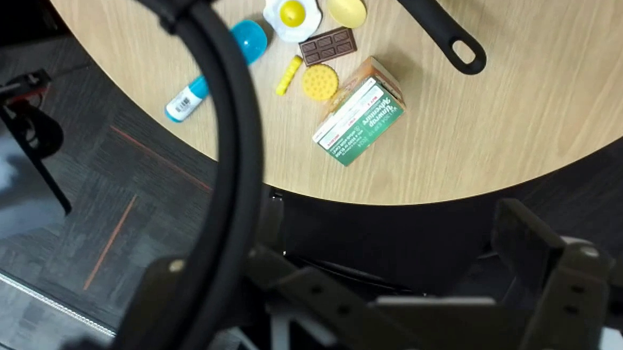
(1) distance from camera to the toy fried egg at column 293, row 14? A rough figure will do. Spell it out.
Solution: forty-six centimetres
(2) How far is it from the blue utensil at column 183, row 103 over to the round cracker at column 320, row 82? A rough figure will do. Spell it out.
Solution: eighteen centimetres
(3) what's the real distance the yellow stick at column 289, row 75 to the chocolate bar at column 329, row 46
A rough figure will do. Spell it out.
Solution: six centimetres
(4) Is the blue utensil at column 183, row 103 or is the surface at column 582, row 234 the farther one from the camera?
Solution: the surface at column 582, row 234
(5) Estimate the distance from the camera to the round cracker at column 320, row 82. A rough figure will do. Spell it out.
Solution: fifty centimetres
(6) Going by depth from the camera, is the surface at column 371, row 69 the nearer one relative to the surface at column 269, row 44? (yes/no)
Solution: yes
(7) distance from camera to the yellow egg at column 347, row 8? A rough figure will do. Spell it out.
Solution: forty-six centimetres
